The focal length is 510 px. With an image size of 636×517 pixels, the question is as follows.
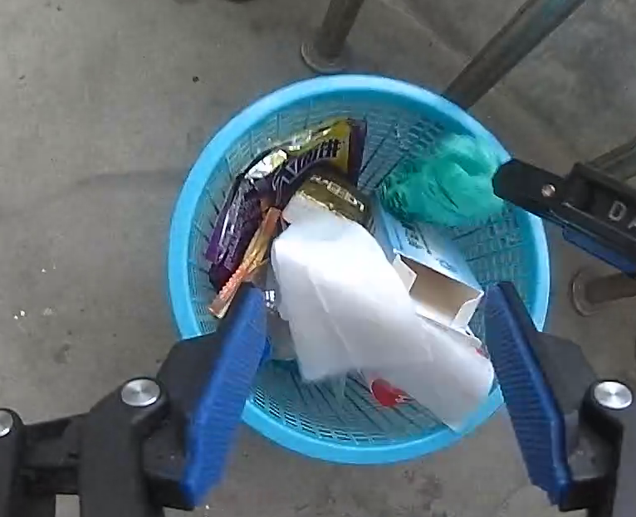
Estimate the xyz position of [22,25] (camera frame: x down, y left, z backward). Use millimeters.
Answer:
(-272, 385, -516)

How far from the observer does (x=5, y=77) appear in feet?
1.648

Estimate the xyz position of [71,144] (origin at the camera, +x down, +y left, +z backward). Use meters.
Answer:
(-0.115, 0.277, -0.511)

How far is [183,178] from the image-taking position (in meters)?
0.535

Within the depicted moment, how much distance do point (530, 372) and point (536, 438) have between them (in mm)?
14

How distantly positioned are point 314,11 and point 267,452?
0.528 meters

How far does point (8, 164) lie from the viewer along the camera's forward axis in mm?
490

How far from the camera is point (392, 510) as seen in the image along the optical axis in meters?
0.521

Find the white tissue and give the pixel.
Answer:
[369, 312]

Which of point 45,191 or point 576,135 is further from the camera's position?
point 576,135

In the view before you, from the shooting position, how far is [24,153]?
1.630 feet

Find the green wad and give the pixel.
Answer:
[443, 179]

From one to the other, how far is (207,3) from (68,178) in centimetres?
27.7

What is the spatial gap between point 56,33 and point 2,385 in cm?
41.2

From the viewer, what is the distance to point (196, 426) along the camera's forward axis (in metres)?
0.078

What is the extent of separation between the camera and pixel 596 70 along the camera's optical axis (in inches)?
18.83

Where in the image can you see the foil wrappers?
[277,196]

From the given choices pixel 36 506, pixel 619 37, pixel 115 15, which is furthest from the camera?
pixel 115 15

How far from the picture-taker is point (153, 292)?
19.98 inches

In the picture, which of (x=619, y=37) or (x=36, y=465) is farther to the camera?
(x=619, y=37)
